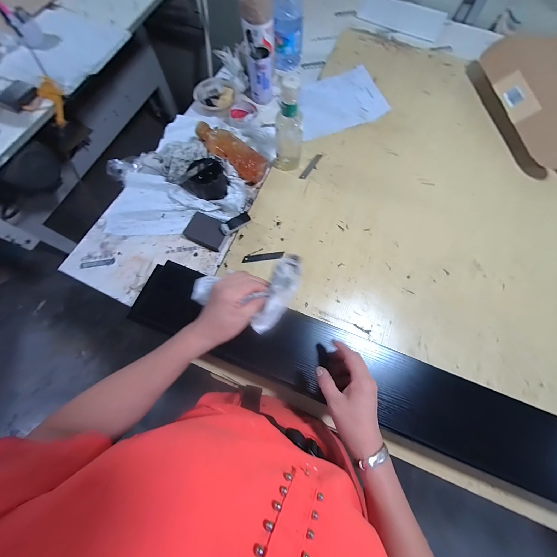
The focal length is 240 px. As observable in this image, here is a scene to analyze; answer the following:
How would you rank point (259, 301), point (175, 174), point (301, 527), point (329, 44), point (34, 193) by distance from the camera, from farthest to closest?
point (34, 193) → point (329, 44) → point (175, 174) → point (259, 301) → point (301, 527)

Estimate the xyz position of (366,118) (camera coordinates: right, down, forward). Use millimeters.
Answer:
(260, -473, 704)

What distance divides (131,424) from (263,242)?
16.41 inches

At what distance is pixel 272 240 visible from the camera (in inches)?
22.92

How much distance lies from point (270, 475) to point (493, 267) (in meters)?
0.641

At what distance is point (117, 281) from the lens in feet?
1.838

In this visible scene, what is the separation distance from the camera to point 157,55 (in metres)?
1.421

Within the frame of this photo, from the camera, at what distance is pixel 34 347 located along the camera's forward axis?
51.62 inches

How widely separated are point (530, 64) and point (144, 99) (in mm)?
1845

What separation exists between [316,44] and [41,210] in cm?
138.3

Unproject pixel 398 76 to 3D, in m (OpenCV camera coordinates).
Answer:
(0.372, -0.625, 0.735)

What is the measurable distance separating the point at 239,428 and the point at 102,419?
175 millimetres

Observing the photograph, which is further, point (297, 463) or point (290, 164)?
point (290, 164)

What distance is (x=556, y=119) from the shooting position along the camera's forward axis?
0.588 meters

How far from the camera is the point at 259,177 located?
63.2 centimetres

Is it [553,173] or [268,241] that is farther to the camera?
[553,173]

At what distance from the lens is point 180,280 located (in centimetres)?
51.7

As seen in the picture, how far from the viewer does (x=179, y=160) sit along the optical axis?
1.990 ft

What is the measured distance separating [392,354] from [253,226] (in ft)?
1.407

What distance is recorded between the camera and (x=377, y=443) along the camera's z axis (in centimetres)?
30.3

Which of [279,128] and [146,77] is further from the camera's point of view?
[146,77]

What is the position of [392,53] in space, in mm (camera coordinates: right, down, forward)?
(372, -738, 780)

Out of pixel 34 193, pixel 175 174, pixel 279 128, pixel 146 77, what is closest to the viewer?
pixel 279 128
